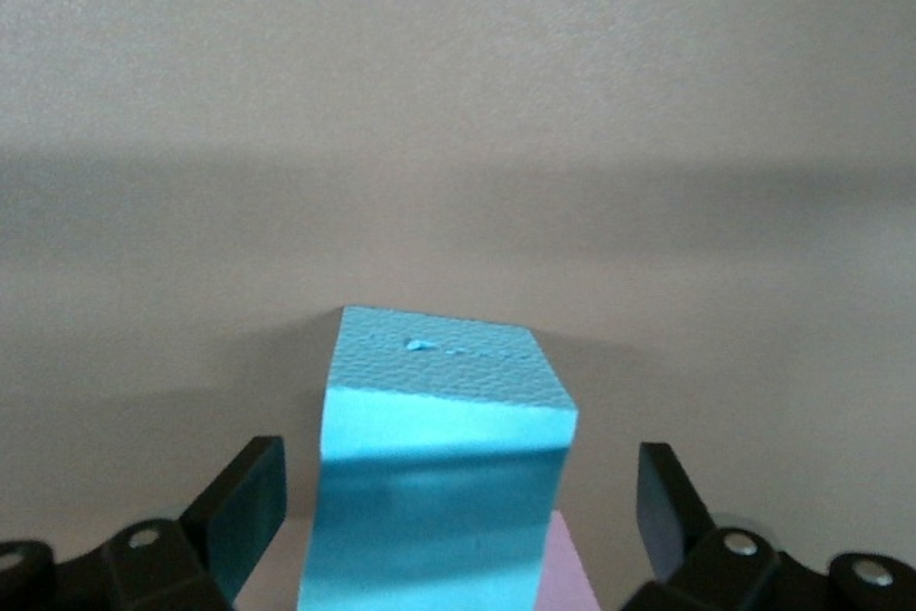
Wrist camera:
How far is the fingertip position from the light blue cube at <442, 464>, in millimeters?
30mm
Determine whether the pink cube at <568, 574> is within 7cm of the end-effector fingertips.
yep
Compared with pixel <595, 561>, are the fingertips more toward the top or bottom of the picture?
top
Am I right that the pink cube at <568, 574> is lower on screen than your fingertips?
yep
